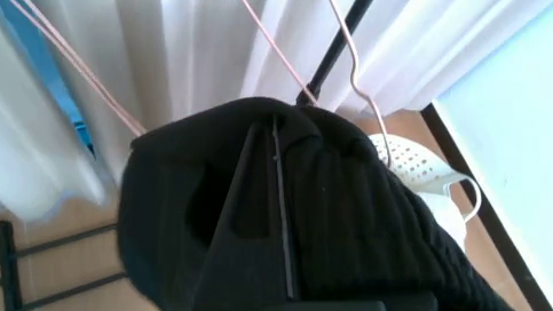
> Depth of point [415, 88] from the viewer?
155.4 centimeters
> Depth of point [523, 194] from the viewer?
143.8 centimeters
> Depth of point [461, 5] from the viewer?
101.8 centimeters
